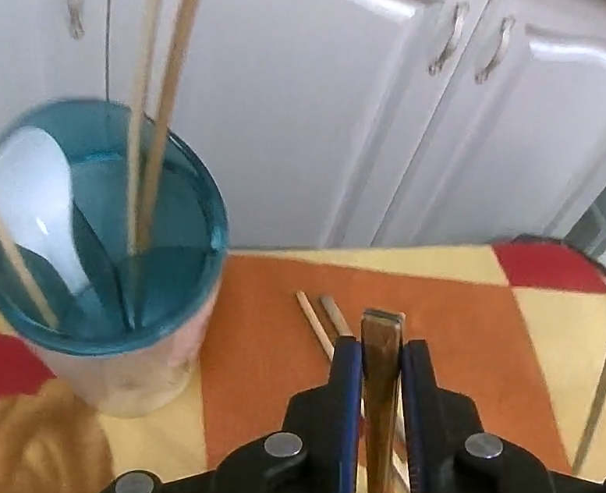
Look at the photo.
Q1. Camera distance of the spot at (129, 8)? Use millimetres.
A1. 473 mm

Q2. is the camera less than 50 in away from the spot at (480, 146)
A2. yes

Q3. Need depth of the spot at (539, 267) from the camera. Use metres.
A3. 0.423 m

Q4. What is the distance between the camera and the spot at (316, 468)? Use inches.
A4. 3.1 in

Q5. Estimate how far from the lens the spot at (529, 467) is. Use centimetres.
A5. 6.9 cm

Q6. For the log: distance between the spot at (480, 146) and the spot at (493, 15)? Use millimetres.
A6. 231 mm

